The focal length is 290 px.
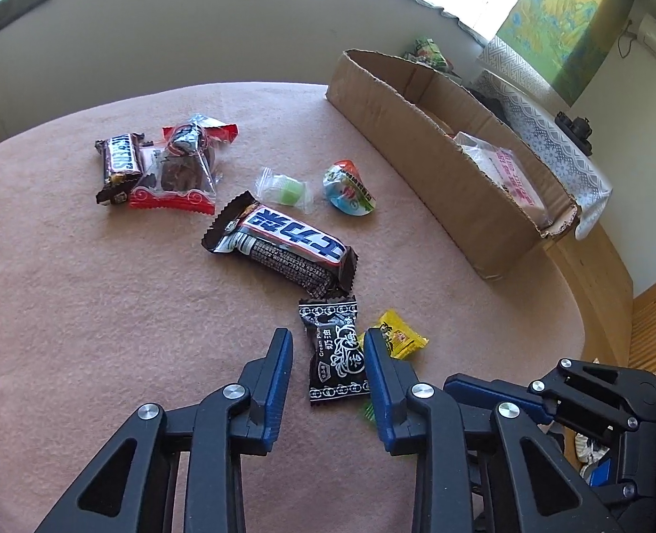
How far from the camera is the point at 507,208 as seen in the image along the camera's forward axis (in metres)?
0.157

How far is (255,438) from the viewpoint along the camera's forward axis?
6.7 centimetres

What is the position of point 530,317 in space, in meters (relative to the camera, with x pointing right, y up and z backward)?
(0.168, -0.043, -0.197)

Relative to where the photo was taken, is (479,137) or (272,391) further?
(479,137)

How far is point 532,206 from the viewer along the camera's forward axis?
22.2 cm

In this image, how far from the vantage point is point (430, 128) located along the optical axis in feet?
0.600

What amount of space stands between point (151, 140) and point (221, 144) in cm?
5.8

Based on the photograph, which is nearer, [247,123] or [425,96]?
[247,123]

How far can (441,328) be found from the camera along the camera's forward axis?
0.164m

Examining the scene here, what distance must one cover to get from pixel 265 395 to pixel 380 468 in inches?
3.01

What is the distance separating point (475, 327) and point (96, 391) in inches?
8.67

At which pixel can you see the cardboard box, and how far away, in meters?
(437,161), 0.193 meters

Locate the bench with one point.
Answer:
[75,278]

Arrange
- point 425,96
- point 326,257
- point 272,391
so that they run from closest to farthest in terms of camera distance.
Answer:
point 272,391, point 326,257, point 425,96

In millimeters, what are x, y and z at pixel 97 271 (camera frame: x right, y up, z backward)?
(-124, -3, -119)

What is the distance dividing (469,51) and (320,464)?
121.4 cm

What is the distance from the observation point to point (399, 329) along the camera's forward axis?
0.148 m

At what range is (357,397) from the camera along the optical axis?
12.6 centimetres

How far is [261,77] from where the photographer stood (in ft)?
1.985
